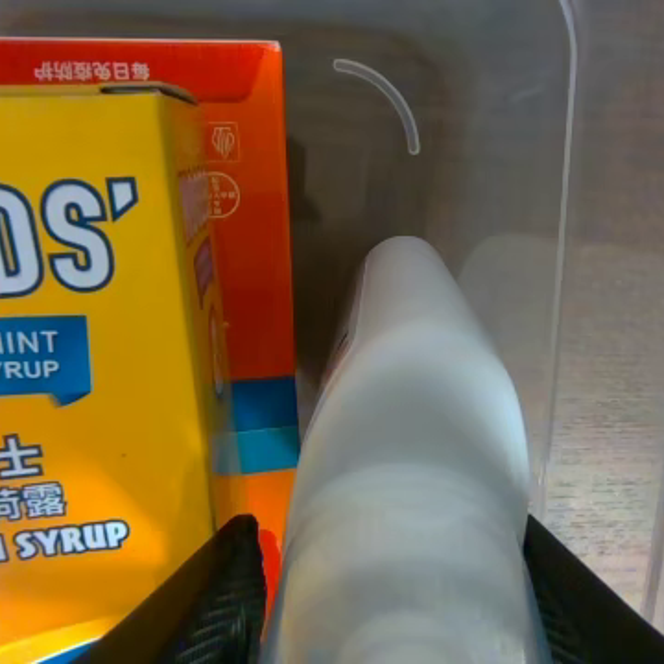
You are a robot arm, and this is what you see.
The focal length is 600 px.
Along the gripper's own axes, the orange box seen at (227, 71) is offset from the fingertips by 2.8 cm left, 6.7 cm up and 5.0 cm forward.
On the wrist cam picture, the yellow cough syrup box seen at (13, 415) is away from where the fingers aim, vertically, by 2.8 cm up.
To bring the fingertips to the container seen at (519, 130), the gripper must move 3.8 cm right, 4.9 cm up and 10.6 cm forward.
